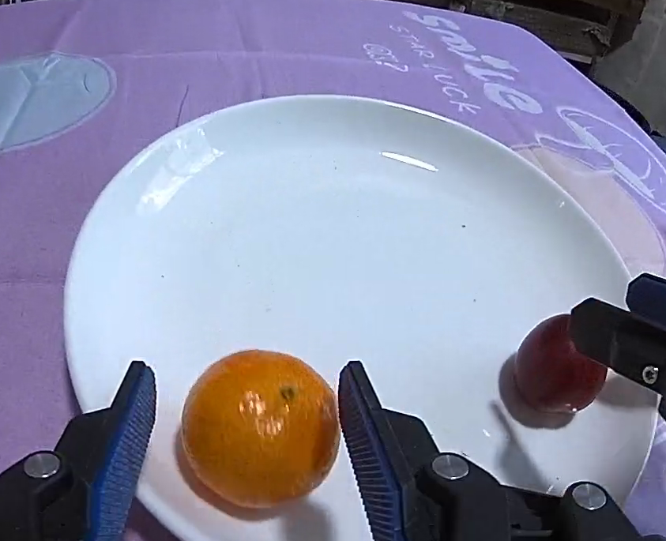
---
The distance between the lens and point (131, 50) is 358 mm.
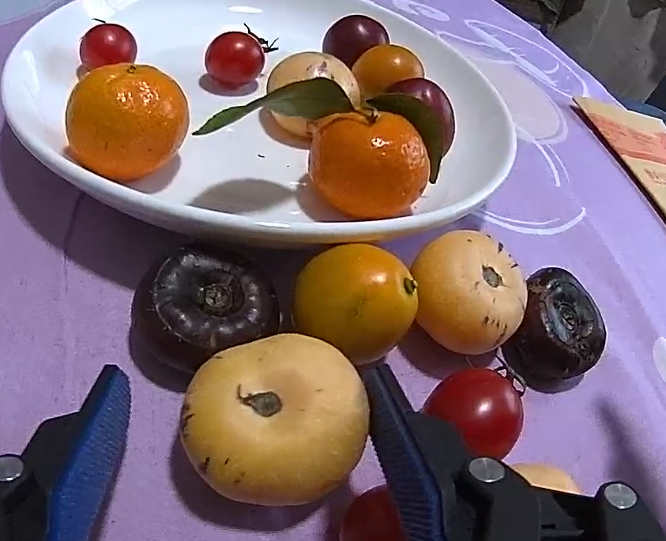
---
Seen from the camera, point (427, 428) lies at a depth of 93 mm.
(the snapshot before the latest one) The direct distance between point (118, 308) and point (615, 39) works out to 1892 mm.
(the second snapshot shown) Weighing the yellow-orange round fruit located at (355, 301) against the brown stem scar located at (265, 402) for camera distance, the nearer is the brown stem scar.
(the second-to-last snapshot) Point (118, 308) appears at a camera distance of 168 mm.
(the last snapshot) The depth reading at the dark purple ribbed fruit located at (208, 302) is 137 mm.
